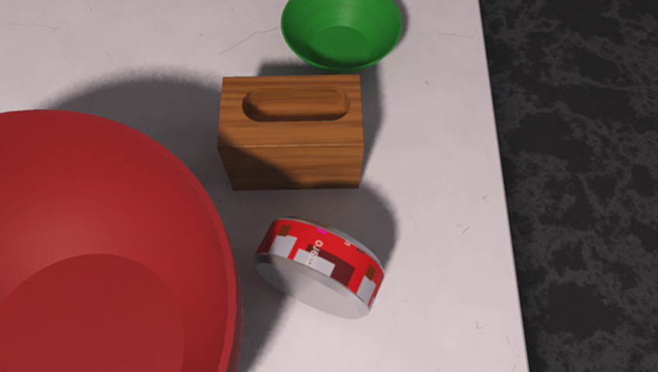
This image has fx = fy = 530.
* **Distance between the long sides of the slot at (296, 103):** 1.2 inches
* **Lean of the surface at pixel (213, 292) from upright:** 36 degrees
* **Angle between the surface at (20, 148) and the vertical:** 6 degrees
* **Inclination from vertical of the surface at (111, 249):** 49 degrees
